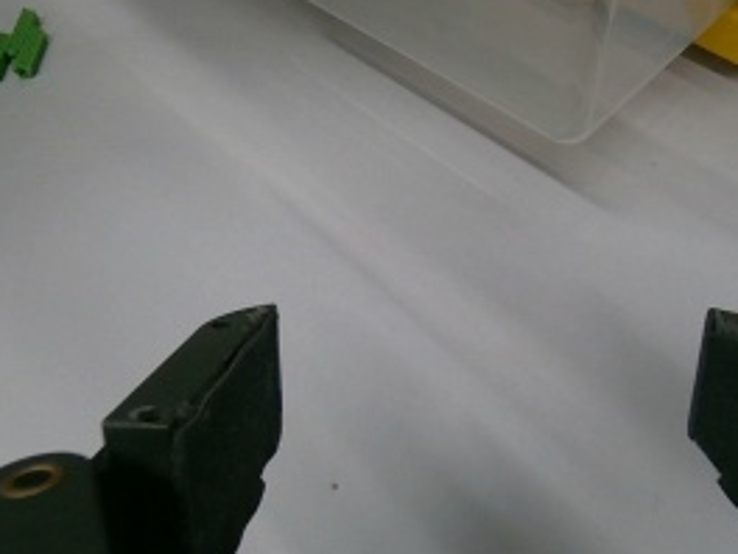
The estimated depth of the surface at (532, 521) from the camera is 5in.
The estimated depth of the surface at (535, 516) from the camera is 5in.
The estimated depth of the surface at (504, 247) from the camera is 7in.
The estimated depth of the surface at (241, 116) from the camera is 9in.
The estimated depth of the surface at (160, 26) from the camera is 10in.
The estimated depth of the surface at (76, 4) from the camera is 11in.
